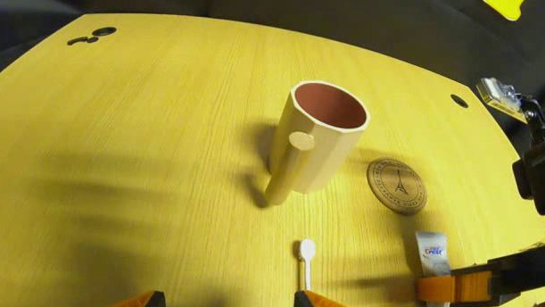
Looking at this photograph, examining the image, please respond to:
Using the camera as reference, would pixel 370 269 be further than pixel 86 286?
Yes

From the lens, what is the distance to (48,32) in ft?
1.70

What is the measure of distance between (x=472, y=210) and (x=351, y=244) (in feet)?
0.78

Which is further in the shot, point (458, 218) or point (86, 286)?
point (458, 218)

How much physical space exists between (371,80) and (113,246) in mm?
530

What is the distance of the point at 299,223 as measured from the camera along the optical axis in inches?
10.74

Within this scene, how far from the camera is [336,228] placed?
27.9cm

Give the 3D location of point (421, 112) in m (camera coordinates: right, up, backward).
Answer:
(0.288, 0.091, -0.493)

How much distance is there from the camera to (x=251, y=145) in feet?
1.09

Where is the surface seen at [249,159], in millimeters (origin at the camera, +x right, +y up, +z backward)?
(-26, -7, -317)

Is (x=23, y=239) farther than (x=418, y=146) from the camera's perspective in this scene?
No

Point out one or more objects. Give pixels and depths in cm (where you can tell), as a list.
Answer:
- cup (311, 134)
- toothbrush (308, 250): 24.7 cm
- desktop (67, 200): 22.6 cm

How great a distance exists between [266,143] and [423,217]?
0.736 feet

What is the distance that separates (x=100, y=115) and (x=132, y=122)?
0.163 ft

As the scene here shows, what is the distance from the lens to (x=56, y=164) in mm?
250

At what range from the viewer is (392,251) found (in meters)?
0.27

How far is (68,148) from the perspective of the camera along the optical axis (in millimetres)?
269

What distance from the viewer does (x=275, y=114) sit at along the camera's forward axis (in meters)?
0.38
